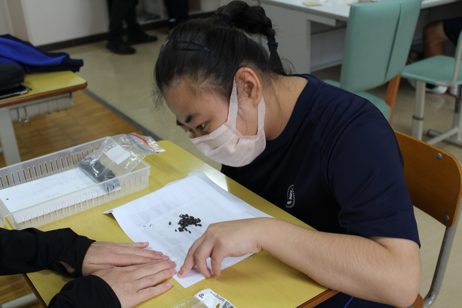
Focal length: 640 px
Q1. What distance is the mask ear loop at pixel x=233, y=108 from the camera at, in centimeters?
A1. 104.3 cm from the camera.

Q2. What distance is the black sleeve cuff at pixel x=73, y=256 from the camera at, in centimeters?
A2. 101.1 cm from the camera.

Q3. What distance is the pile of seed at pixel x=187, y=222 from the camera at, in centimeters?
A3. 110.0 cm from the camera.

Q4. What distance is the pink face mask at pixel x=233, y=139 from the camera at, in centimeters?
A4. 108.1 cm from the camera.

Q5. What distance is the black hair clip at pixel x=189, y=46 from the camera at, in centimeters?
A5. 102.0 cm from the camera.

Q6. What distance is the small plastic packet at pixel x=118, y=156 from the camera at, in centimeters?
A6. 126.2 cm from the camera.

